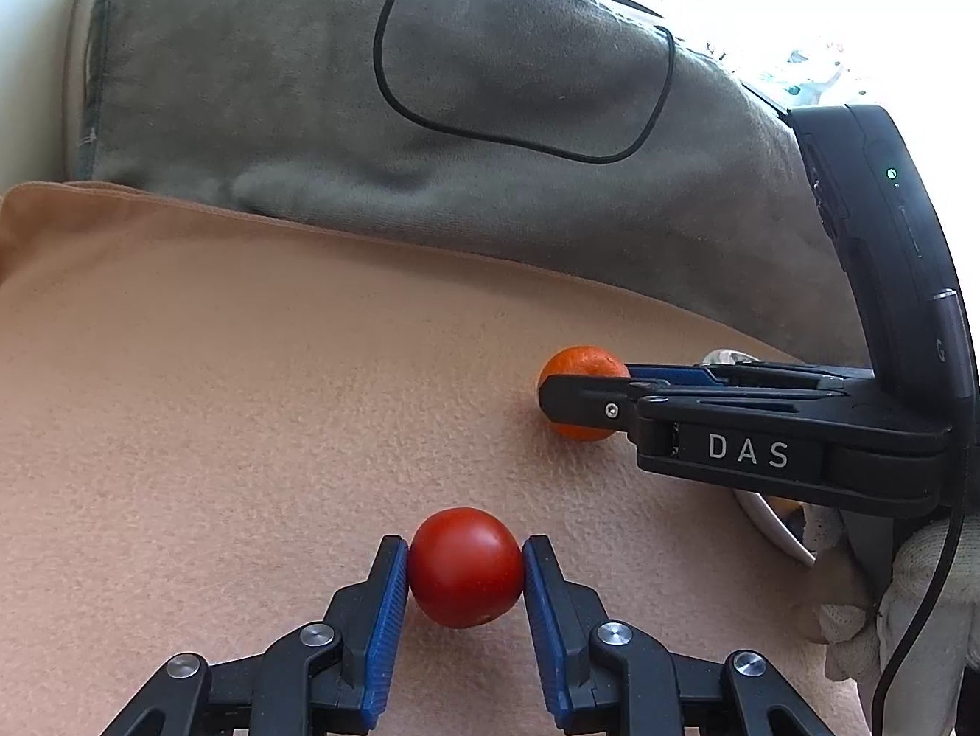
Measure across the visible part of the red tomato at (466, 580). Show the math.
True size ~ 3.1 cm
Opposite edges: (456, 508), (473, 626)
Apparent size = sqrt((473 - 456)**2 + (626 - 508)**2) = 119 px
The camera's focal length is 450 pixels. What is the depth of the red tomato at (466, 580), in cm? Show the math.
Depth = focal length * true size / apparent size = 450 * 3.1 / 119 = 11.7 cm
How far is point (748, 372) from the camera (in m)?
0.162
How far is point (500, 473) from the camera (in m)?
0.173
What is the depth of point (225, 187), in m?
0.211
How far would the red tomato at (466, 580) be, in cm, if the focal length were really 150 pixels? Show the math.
Depth = focal length * true size / apparent size = 150 * 3.1 / 119 = 3.9 cm
